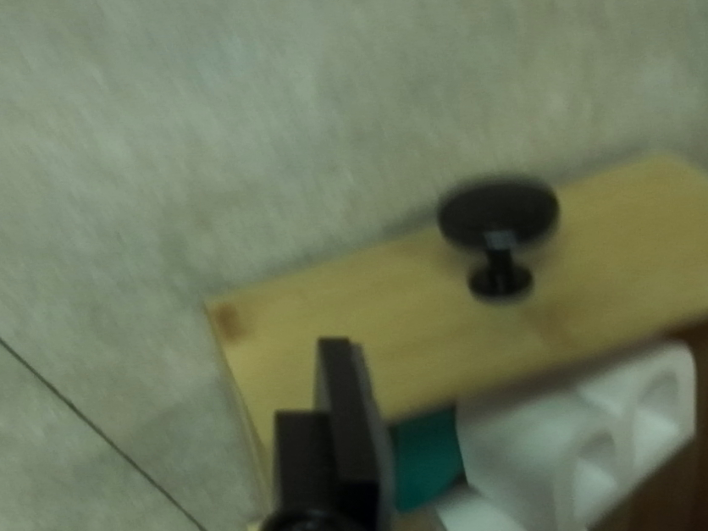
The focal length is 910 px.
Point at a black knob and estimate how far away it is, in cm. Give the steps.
Pixel: (496, 211)
Endpoints: (498, 176), (498, 301)
Size in the image = 301 − 176 = 125 px
Actual size ≈ 3.3 cm
Distance from the camera = focal length × actual size / size in the image = 910 × 3.3 / 125 = 24.0 cm
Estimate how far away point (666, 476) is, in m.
0.337
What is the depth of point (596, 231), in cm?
25.8
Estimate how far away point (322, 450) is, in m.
0.131
